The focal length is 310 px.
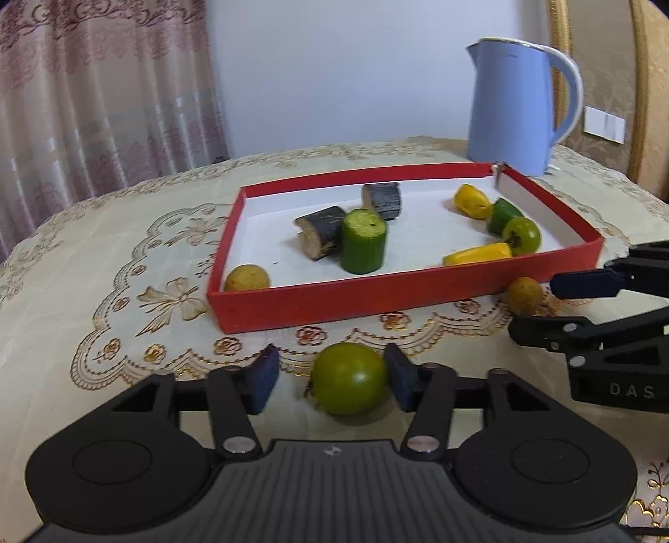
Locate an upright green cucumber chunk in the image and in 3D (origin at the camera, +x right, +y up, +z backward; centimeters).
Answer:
[363, 242], at (2.2, 2.5, -21.7)

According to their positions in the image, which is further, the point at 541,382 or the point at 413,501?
the point at 541,382

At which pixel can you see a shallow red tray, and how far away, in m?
[376,296], 0.188 m

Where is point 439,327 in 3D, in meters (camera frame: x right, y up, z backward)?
(0.067, -0.031, -0.187)

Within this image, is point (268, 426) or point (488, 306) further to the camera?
point (488, 306)

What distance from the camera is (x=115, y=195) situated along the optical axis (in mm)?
508

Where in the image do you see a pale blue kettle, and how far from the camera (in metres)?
[514,104], 0.376 metres

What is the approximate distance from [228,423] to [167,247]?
0.930 feet

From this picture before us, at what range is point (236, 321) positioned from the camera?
0.615 ft

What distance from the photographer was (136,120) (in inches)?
30.52

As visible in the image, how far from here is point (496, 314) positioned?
0.190 meters

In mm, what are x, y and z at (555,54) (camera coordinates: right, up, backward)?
(360, 361, -305)

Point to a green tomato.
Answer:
(522, 235)

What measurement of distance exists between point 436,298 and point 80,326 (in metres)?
0.290

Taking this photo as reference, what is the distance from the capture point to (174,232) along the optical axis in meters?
0.328

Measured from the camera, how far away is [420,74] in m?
0.946

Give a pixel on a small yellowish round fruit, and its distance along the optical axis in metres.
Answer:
(246,278), 0.197 metres

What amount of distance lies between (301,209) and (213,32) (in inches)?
46.82

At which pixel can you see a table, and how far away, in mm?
(104, 258), 297 mm

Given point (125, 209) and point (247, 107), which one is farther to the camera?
point (247, 107)

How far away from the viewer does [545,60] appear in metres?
0.322

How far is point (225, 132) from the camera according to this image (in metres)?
1.199

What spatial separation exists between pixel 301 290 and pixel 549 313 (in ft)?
0.571
